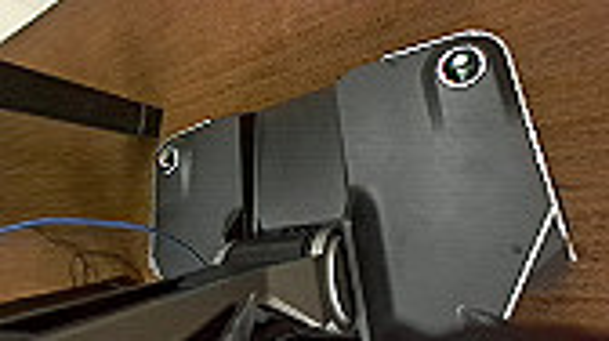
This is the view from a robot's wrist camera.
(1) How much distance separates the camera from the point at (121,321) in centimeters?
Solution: about 18.4 cm
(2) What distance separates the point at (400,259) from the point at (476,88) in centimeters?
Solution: about 23.6 cm
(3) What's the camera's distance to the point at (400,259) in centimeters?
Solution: about 41.3 cm
